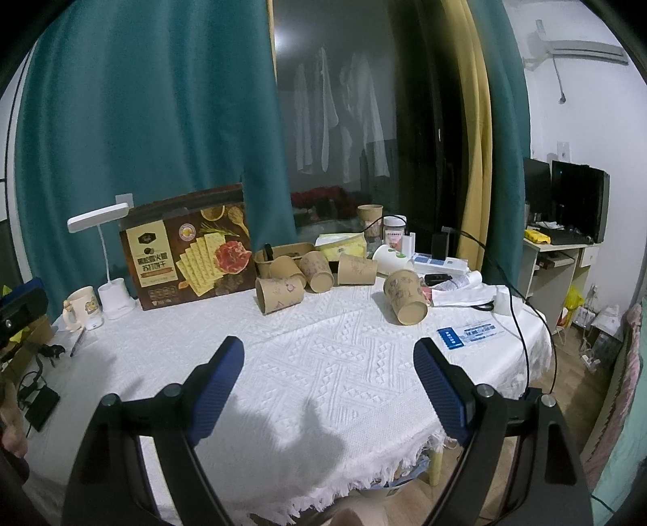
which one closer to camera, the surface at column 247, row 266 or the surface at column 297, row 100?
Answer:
surface at column 247, row 266
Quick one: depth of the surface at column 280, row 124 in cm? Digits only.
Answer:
54.4
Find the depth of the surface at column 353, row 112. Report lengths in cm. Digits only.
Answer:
113.2
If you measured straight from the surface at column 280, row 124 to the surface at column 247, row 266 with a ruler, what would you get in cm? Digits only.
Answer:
37.3
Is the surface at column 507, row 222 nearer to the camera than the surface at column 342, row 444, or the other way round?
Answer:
surface at column 342, row 444
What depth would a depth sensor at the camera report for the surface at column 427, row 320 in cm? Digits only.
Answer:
41.8
